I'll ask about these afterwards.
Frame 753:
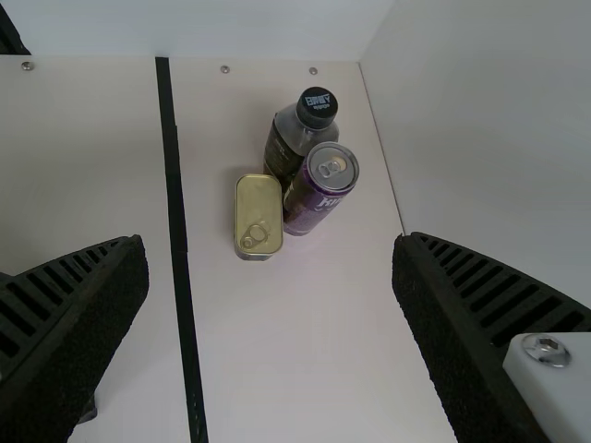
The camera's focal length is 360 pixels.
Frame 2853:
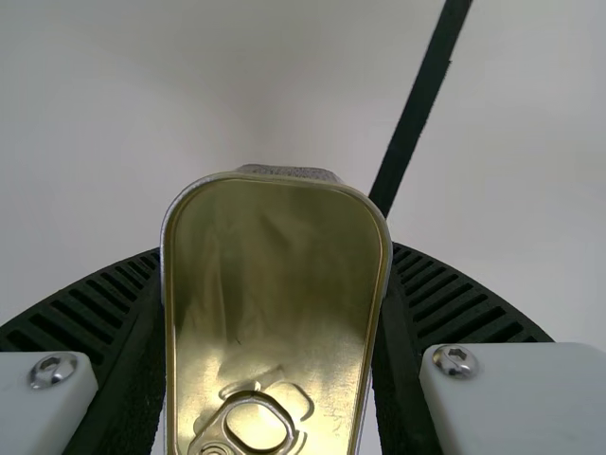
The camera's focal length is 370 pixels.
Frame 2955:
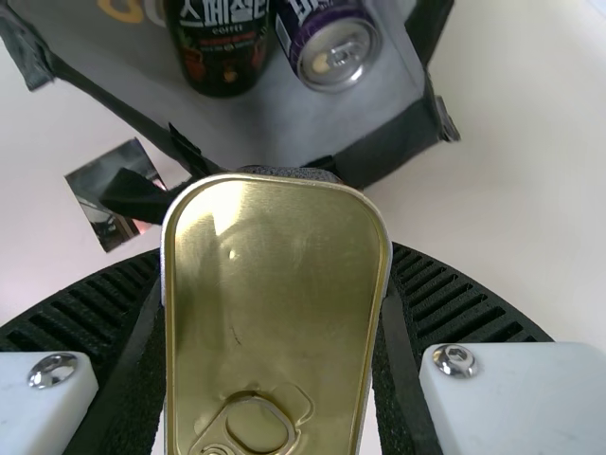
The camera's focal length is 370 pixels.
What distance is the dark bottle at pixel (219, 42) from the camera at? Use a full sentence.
The dark bottle at pixel (219, 42) sits 22.8 centimetres from the camera.

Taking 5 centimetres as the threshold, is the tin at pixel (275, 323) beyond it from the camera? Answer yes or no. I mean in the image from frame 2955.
yes

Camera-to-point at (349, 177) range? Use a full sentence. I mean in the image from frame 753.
Measured from the camera, the point at (349, 177) is 35.7 centimetres away.

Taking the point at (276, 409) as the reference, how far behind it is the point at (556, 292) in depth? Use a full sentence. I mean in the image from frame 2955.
Compared with the point at (276, 409), the point at (556, 292) is farther from the lens by 15.8 centimetres.

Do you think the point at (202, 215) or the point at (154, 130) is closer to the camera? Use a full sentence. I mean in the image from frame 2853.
Checking the point at (202, 215) against the point at (154, 130), the one with less depth is the point at (202, 215).

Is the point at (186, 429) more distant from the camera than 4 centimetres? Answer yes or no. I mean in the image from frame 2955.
yes

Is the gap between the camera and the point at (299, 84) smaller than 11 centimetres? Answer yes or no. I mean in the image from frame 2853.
no

